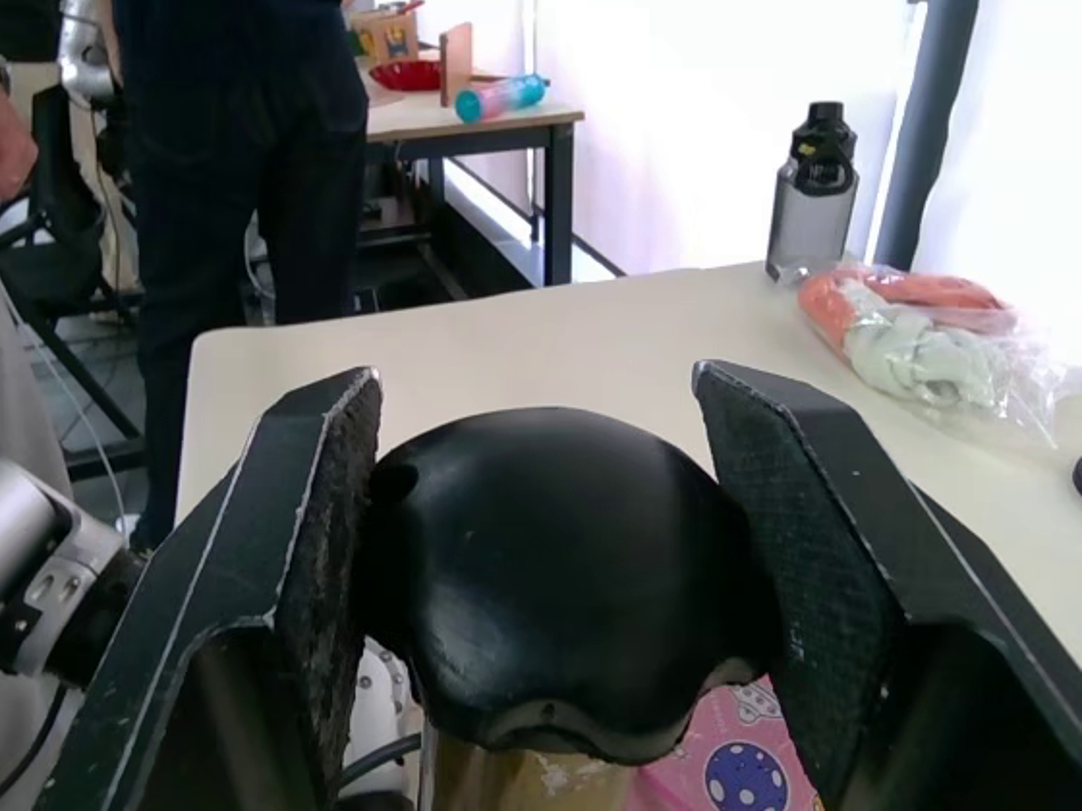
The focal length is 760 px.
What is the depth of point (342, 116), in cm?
120.2
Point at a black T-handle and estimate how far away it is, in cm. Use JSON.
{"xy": [551, 591], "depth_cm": 7.0}
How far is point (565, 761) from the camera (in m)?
0.071
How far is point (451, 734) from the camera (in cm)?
6.8
